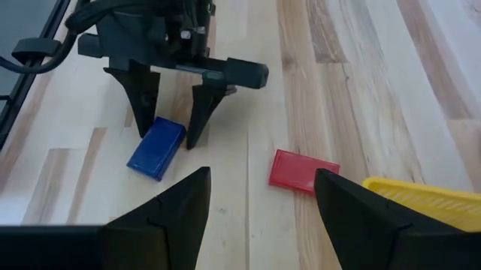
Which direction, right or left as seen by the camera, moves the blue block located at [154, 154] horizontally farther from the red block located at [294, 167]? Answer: Left.
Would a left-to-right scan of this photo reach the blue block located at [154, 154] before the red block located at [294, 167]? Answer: Yes.
